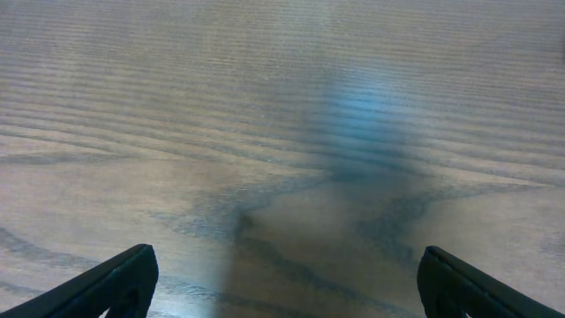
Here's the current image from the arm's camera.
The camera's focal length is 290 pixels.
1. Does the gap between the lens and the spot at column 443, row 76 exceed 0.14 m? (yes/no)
Yes.
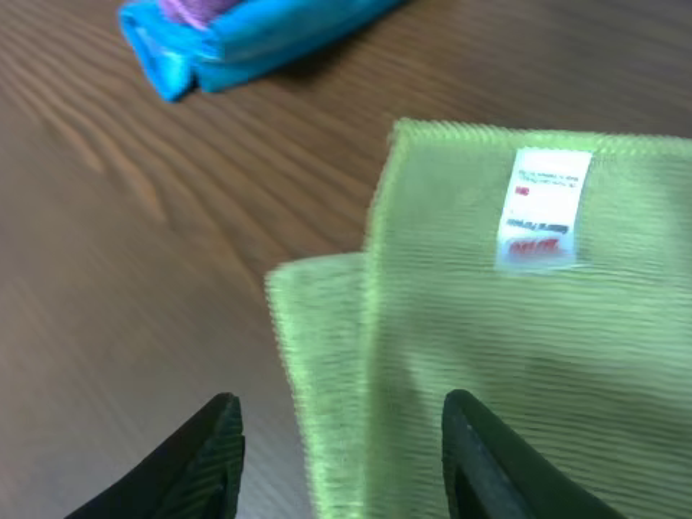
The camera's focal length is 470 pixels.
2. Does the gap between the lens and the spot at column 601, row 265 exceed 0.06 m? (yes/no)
Yes.
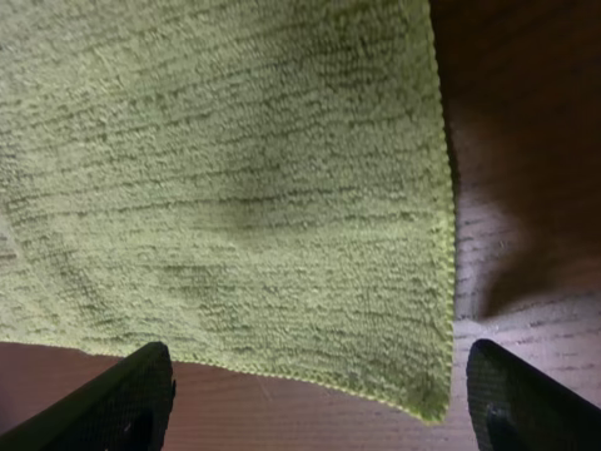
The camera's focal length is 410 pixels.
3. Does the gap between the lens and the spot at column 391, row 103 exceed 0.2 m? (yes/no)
No.
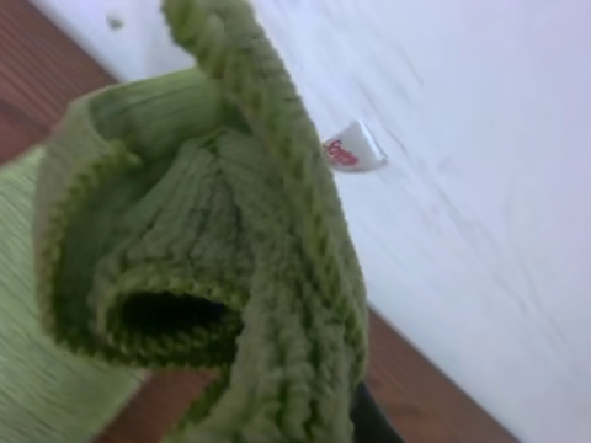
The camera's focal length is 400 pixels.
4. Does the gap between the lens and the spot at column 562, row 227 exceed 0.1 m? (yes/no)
Yes.
